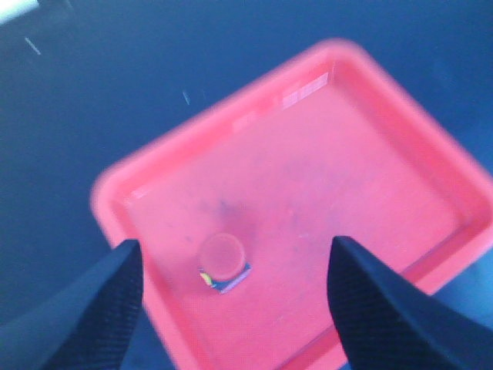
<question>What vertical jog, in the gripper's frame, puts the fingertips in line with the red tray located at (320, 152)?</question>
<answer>For the arm to point straight at the red tray located at (320, 152), its up/down shift in gripper coordinates is 2.6 inches down.</answer>
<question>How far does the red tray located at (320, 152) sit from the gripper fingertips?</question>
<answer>About 12.5 inches from the red tray located at (320, 152).</answer>
